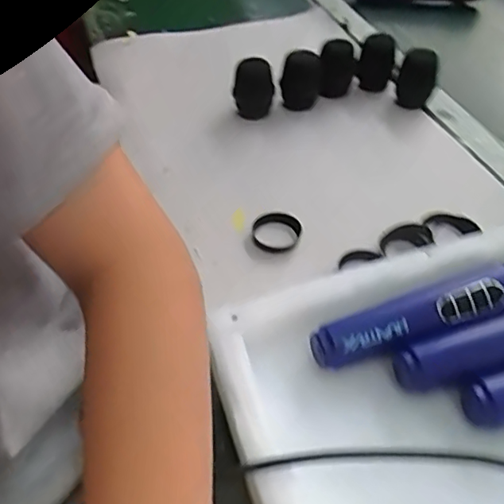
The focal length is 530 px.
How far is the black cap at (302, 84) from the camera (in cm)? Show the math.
Edge pixels: (304, 50), (296, 111)
True size ≈ 7.2 cm
Size in pixels = √((304 − 296)² + (111 − 50)²) = 62 px
Depth = focal length × true size / size in pixels = 530 × 7.2 / 62 = 61.5 cm
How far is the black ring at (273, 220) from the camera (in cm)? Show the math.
Edge pixels: (251, 232), (302, 232)
True size ≈ 4.5 cm
Size in pixels = 302 − 251 = 51 px
Depth = focal length × true size / size in pixels = 530 × 4.5 / 51 = 46.8 cm
